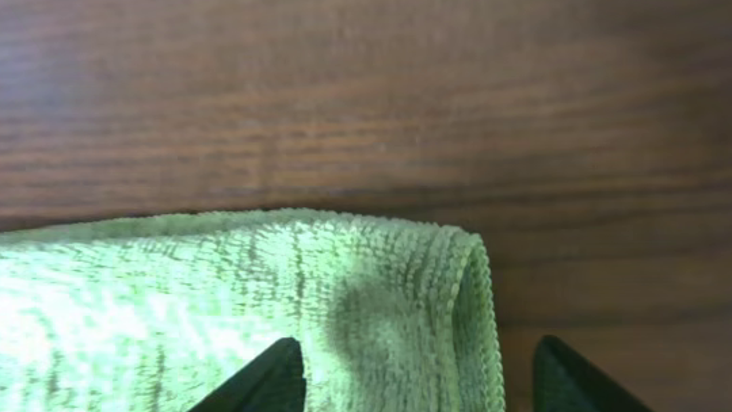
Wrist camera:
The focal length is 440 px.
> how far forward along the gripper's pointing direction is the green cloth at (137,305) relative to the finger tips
2.7 centimeters
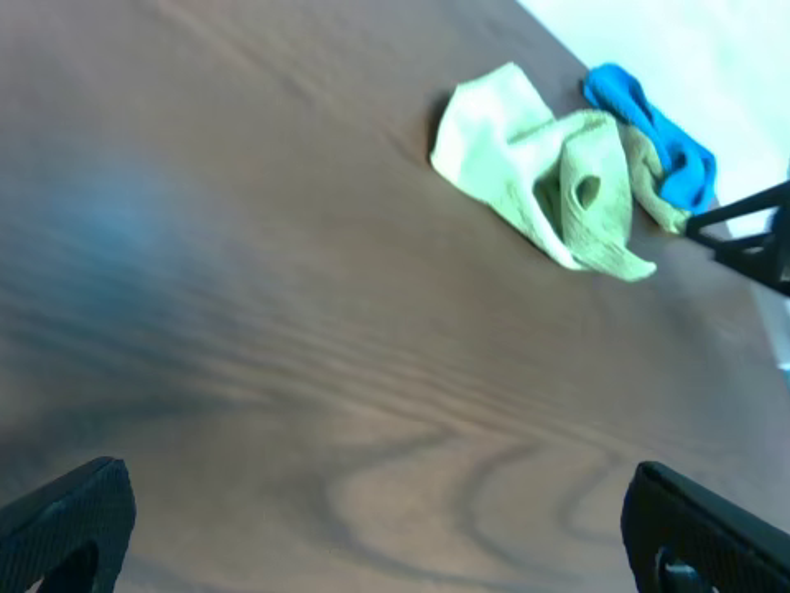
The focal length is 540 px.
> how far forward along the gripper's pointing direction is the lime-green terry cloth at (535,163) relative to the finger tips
35.8 centimeters
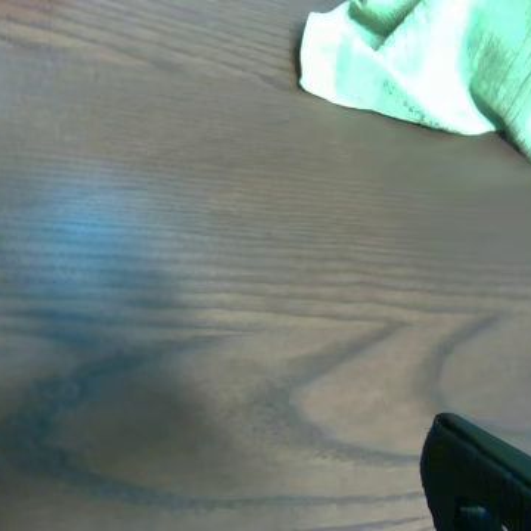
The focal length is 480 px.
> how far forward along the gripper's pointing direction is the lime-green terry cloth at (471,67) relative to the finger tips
36.7 centimeters
